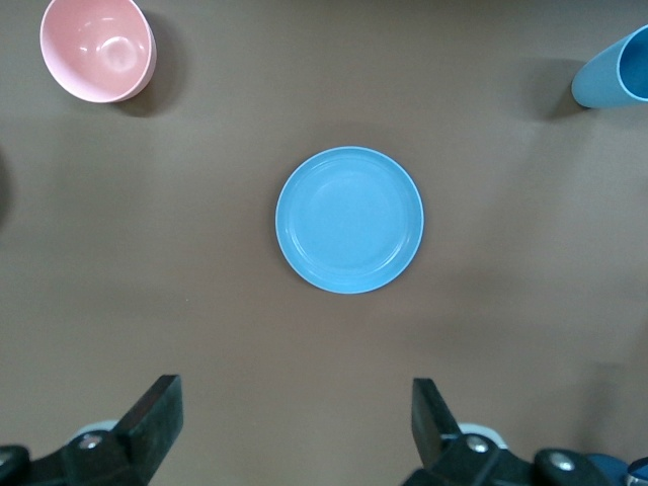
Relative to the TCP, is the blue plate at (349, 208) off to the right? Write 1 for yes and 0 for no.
1
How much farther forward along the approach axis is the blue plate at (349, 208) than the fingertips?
Looks like 38.7 cm.
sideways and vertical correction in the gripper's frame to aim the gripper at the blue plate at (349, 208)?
You'd move 4.6 cm to the right and 6.6 cm up.
